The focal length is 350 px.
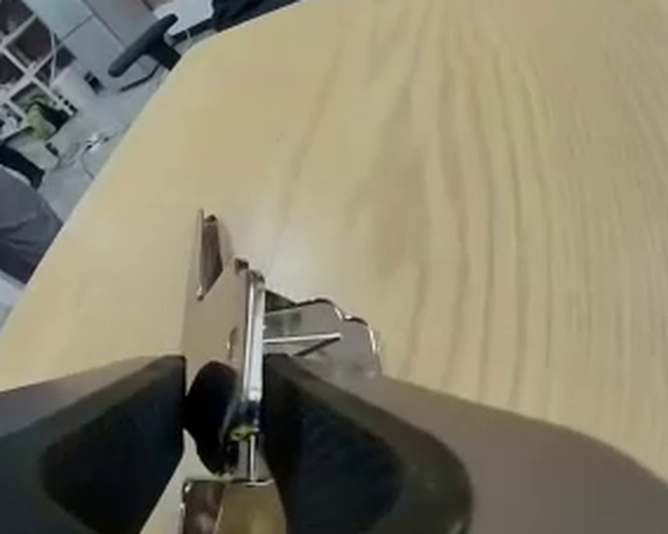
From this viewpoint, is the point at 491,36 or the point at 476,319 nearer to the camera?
the point at 476,319

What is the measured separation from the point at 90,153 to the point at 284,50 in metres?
2.589

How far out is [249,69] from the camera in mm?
251

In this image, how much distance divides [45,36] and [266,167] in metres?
3.946

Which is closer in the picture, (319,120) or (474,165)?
(474,165)

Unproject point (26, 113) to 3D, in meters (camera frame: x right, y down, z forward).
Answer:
(-3.250, -1.555, 2.619)

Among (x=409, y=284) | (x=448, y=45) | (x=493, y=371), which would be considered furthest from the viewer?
(x=448, y=45)

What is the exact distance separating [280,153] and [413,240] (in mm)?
92

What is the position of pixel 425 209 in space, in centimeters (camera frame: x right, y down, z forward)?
(3.6, -2.1, 14.0)

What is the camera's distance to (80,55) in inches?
78.97

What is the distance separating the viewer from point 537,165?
130mm

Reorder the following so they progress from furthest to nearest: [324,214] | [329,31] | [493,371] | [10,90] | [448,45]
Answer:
[10,90] → [329,31] → [448,45] → [324,214] → [493,371]

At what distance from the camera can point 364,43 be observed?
0.208 metres

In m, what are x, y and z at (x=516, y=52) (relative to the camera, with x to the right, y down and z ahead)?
(0.098, -0.099, 0.157)

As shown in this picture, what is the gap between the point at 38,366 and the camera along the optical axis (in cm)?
17.6

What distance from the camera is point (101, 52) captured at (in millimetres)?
1996

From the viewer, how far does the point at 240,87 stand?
0.242 metres

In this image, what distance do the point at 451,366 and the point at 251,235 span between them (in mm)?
101

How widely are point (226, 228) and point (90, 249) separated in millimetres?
126

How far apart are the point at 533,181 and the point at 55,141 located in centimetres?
390.3

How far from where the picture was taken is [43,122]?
2.593 metres

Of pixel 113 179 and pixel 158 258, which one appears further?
pixel 113 179

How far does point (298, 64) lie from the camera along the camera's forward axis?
8.87 inches
